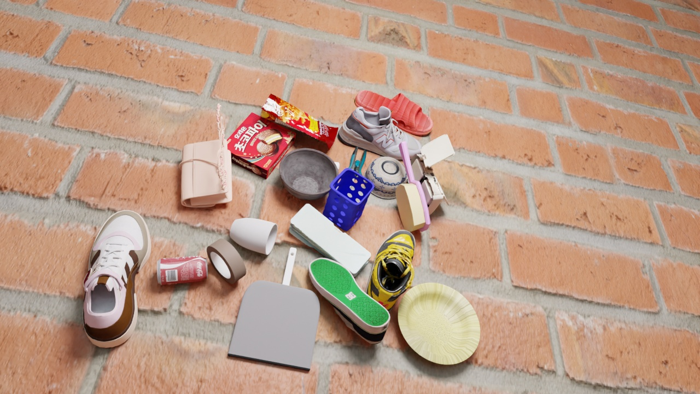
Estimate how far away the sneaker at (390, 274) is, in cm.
111.6
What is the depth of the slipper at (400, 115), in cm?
147.6
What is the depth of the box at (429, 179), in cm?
125.7
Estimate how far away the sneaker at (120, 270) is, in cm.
97.5
